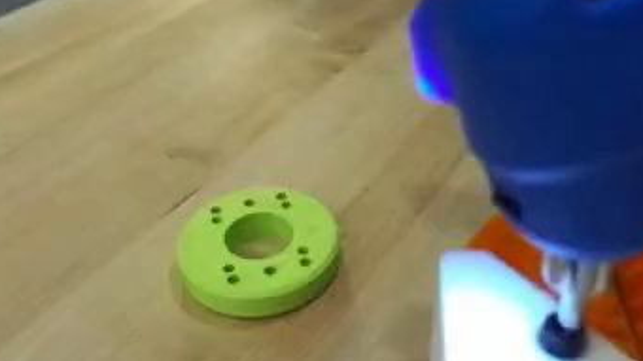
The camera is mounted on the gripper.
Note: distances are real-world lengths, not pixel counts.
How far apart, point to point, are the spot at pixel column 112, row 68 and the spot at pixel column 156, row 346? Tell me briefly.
About 295mm, straight-line.
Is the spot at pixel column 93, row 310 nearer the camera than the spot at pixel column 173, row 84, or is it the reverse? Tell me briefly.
The spot at pixel column 93, row 310 is closest.
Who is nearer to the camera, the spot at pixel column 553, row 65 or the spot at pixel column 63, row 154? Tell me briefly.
The spot at pixel column 553, row 65.
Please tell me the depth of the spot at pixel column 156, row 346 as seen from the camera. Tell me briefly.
359mm or so.
